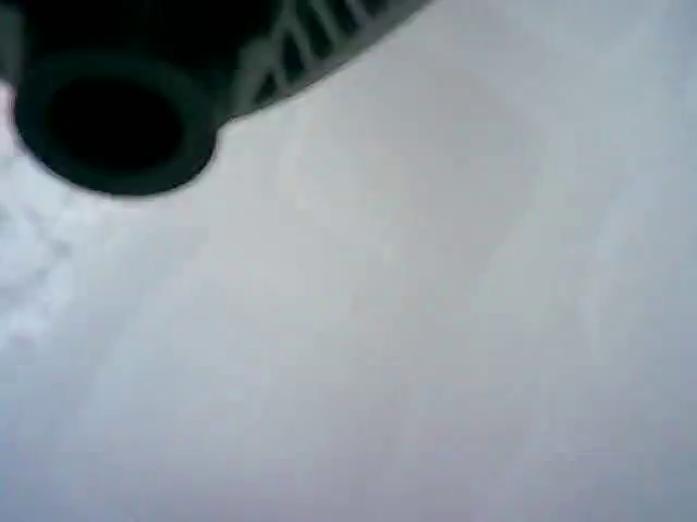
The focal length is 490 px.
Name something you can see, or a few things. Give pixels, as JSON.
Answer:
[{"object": "black sleeve", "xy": [113, 179]}]

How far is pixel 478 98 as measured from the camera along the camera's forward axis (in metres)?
0.20

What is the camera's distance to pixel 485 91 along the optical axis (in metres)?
0.20

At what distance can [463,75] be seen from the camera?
200 mm

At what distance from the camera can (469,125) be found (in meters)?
0.21

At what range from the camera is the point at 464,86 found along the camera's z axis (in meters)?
0.20

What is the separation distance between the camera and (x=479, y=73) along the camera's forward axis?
7.87 inches
